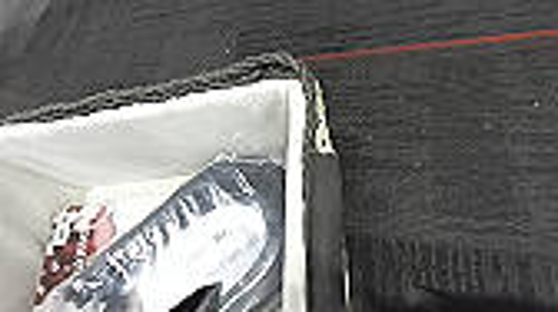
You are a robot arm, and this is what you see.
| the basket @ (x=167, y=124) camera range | 256 mm |
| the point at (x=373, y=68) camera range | 381 mm |
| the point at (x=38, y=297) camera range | 337 mm |
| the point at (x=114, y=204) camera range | 353 mm |
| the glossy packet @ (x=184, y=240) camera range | 292 mm |
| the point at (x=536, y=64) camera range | 316 mm |
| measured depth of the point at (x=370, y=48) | 394 mm |
